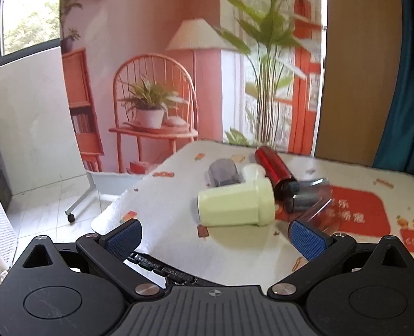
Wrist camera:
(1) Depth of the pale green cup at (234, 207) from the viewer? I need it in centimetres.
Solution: 40.1 centimetres
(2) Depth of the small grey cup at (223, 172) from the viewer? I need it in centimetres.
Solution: 51.7 centimetres
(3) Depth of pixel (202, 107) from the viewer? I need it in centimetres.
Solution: 93.4 centimetres
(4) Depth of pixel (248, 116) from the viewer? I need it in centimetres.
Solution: 90.5 centimetres
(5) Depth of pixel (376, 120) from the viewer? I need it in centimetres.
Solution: 59.3 centimetres
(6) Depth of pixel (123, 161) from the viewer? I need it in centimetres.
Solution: 117.6 centimetres
